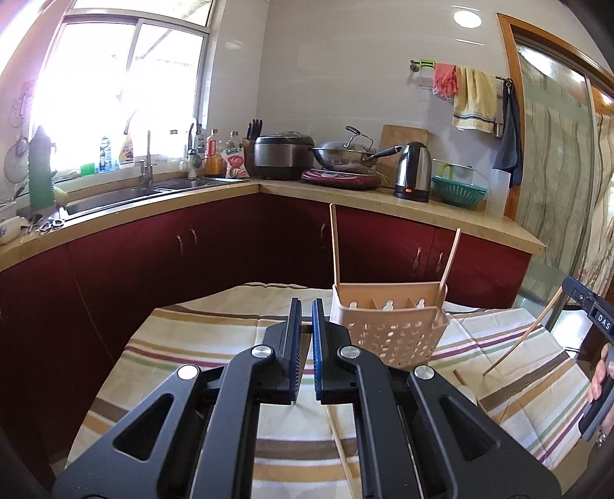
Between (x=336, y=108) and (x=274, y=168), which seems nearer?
(x=274, y=168)

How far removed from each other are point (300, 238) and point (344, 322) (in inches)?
27.40

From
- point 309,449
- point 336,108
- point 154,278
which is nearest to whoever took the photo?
point 309,449

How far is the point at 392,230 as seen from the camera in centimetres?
74.4

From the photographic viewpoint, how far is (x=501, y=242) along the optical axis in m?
0.55

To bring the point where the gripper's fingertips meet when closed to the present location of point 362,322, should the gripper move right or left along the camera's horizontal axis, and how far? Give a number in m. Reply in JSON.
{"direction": "right", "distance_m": 0.067}

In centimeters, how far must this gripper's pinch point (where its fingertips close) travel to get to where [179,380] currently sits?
8.6

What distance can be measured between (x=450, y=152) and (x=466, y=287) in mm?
749

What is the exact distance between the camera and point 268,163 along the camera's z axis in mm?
1065

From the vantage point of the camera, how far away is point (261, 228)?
1049mm

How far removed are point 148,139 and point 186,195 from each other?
1.708 feet

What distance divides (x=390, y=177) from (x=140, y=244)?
1150 millimetres

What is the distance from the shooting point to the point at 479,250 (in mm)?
611

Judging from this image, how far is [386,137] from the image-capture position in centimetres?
113.8

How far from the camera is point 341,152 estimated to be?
94.3 cm

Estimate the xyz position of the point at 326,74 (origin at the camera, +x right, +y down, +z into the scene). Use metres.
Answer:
(0.125, -1.100, 1.201)

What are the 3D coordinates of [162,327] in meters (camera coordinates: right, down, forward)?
(-0.283, 0.155, 0.382)

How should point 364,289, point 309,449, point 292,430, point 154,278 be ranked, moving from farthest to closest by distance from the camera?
point 154,278
point 364,289
point 292,430
point 309,449

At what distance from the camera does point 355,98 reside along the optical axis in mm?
1172

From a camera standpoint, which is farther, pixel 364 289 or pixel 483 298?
pixel 483 298

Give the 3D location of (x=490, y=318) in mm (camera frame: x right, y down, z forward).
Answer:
(475, 182, 457)

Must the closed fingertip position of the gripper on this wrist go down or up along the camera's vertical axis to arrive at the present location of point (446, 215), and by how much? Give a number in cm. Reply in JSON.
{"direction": "up", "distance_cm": 13.6}

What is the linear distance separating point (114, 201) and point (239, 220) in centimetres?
56.0

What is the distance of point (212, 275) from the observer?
2.808 ft

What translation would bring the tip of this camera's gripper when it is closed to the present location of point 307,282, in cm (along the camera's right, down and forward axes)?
(0.3, 11.1, 86.6)

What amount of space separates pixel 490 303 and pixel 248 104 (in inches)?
72.35

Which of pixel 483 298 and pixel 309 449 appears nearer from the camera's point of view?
pixel 309 449
